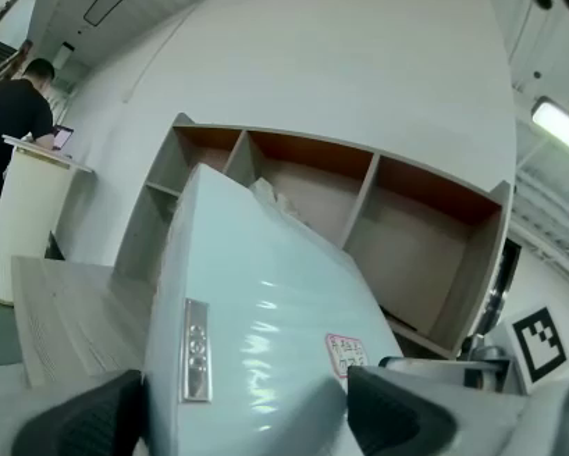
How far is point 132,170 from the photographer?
0.884m

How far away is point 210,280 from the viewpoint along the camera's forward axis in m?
0.087

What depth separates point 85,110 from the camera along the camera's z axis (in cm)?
158.0

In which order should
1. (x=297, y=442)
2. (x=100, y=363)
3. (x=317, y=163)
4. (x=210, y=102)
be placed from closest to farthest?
1. (x=297, y=442)
2. (x=100, y=363)
3. (x=317, y=163)
4. (x=210, y=102)

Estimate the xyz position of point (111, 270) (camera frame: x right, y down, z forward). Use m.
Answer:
(-0.599, 0.125, 0.577)

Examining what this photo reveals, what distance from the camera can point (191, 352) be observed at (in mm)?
57

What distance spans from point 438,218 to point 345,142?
0.271 metres

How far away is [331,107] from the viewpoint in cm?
61.5

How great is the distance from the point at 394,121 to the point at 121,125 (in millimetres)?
1444

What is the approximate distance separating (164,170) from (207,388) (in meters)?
0.743

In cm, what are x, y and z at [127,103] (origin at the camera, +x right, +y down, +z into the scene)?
(-100.7, -90.9, 113.8)

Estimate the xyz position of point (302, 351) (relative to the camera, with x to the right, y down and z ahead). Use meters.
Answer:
(0.011, 0.060, 0.093)

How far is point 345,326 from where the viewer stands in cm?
12.8

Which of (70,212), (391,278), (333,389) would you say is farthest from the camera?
(70,212)

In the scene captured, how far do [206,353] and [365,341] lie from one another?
0.117m

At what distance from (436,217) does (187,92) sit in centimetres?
110.1

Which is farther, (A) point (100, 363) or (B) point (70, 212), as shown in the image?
(B) point (70, 212)

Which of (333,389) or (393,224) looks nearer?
(333,389)

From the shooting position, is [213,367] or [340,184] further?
[340,184]

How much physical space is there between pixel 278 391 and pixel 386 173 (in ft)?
1.506

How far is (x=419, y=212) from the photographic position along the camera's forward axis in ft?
1.518

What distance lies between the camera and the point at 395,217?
47.5cm

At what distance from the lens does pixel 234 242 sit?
111mm
